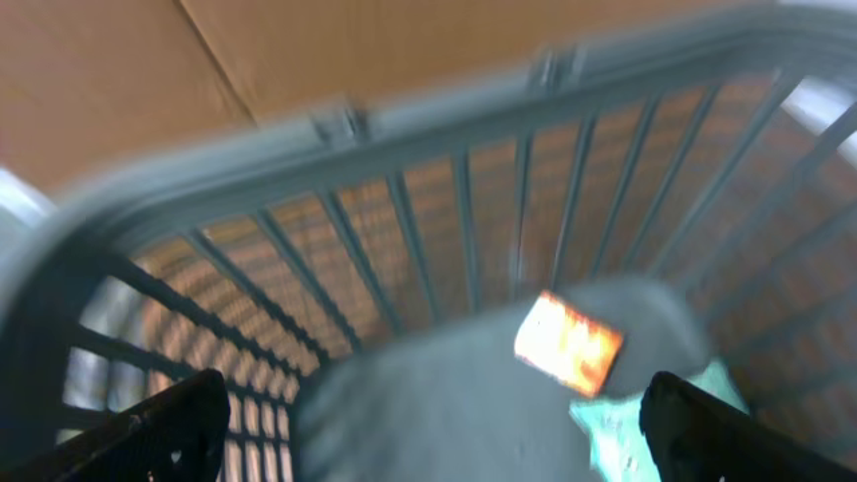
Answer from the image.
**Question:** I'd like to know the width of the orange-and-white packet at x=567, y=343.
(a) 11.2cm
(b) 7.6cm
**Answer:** b

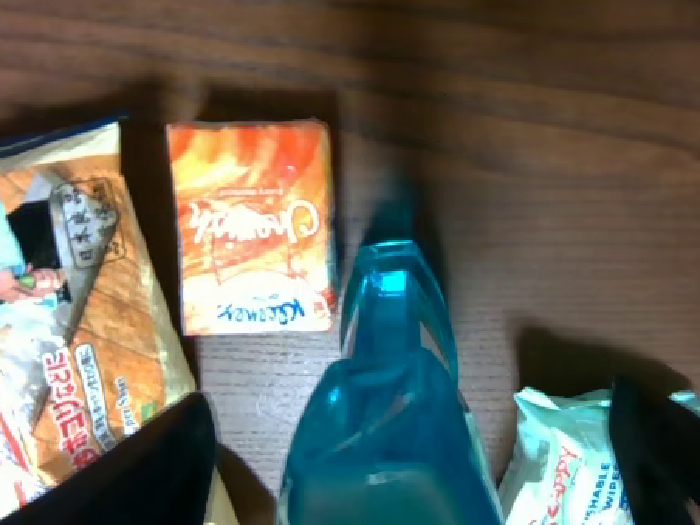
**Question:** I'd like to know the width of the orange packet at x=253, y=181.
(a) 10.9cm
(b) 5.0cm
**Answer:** b

